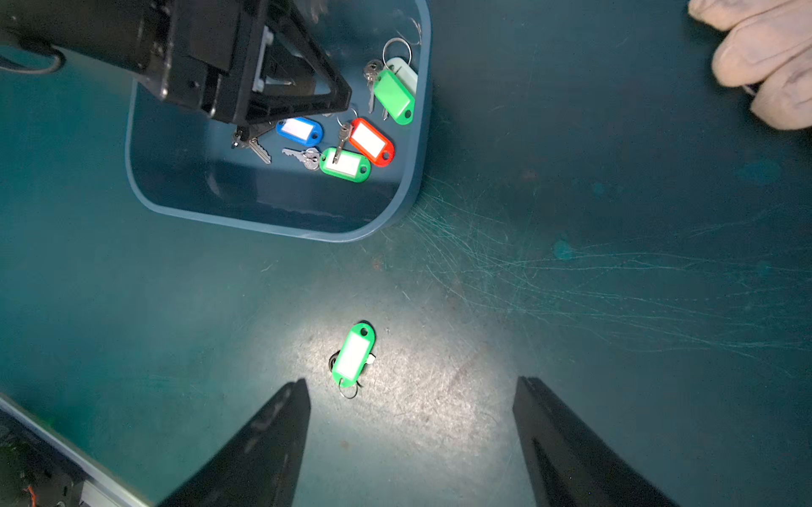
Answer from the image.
gripper-frame in-plane gripper move to the red-tagged key at (x=368, y=140) (cm; use signs: + is left and down) ... 4, -5
the green tag at (x=353, y=356) fingertip range (cm) ... 15
the green-tagged key at (x=351, y=167) side-to-side offset from the jaws (cm; count left as positive) ... 5
end effector approach distance the green-tagged key at (x=351, y=167) (cm) ... 18
the red-tagged key at (x=368, y=140) along-axis offset from the jaw tips (cm) ... 19
